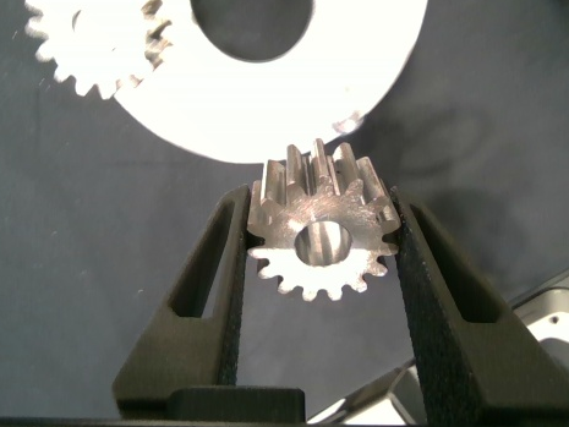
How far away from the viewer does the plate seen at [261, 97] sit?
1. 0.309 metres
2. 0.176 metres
2
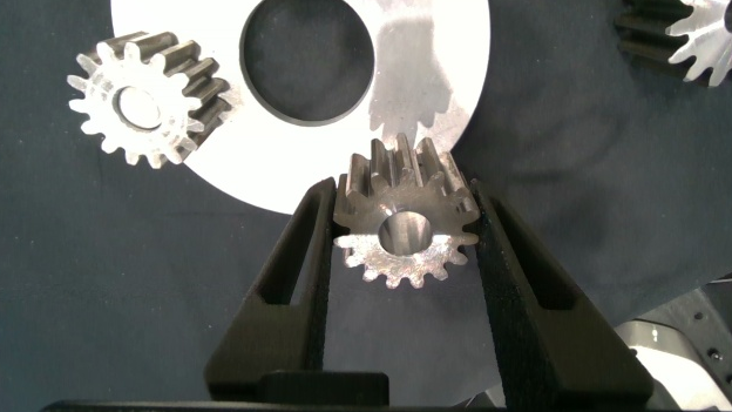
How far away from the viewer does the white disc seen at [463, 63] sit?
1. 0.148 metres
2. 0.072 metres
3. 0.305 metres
1
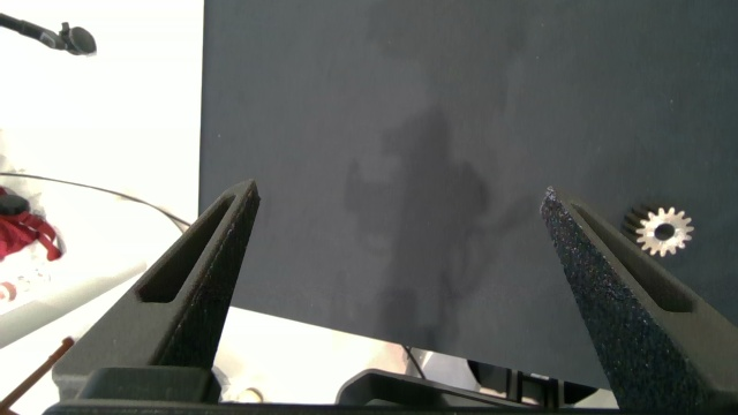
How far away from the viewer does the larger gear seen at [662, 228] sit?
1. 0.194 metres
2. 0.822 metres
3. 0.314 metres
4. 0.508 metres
3
